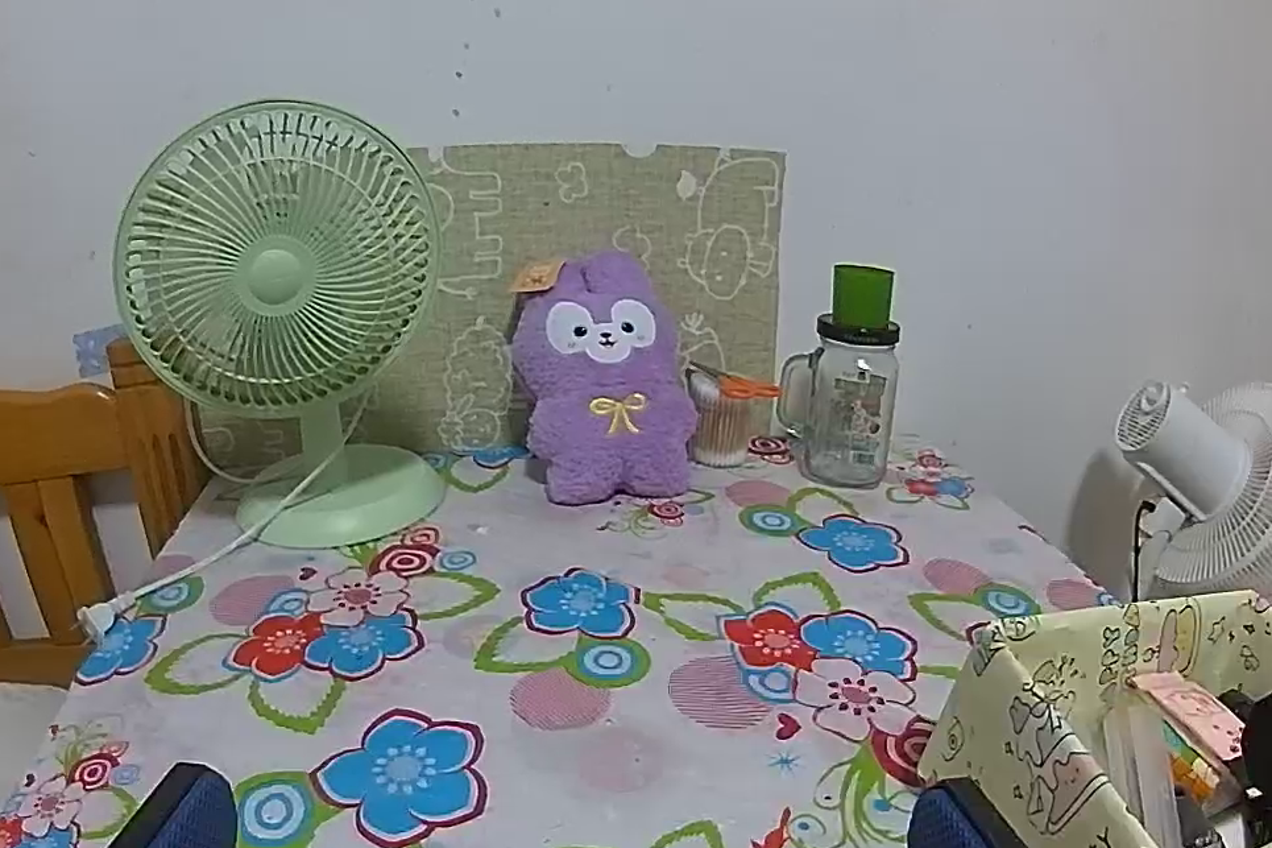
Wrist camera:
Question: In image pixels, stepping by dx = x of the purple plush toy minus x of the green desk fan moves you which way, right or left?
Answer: right

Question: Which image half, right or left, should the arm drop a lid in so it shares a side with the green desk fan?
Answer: left

